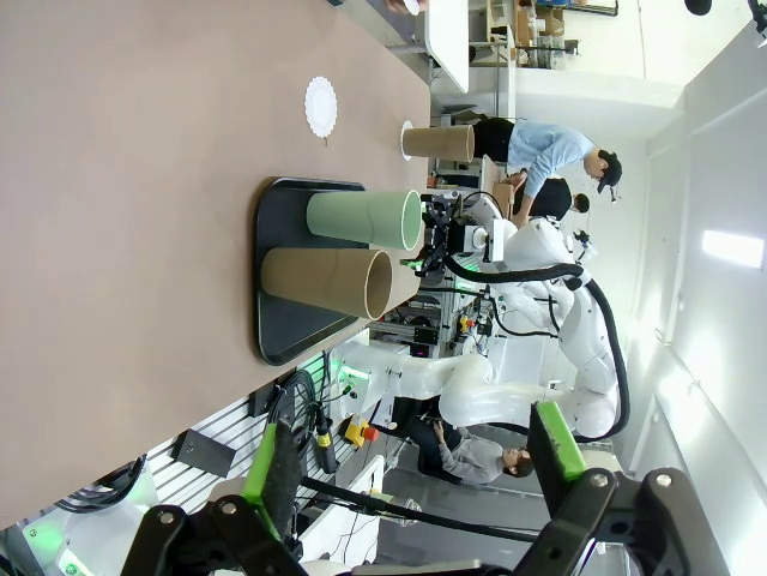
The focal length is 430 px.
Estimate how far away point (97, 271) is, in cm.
32.9
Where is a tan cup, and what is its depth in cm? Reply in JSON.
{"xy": [342, 281], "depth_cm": 50.0}
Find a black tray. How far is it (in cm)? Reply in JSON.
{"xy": [289, 327], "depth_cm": 64.0}
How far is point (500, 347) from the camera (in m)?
2.68
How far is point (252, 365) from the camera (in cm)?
56.8
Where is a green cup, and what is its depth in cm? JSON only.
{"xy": [381, 219], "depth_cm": 58.4}
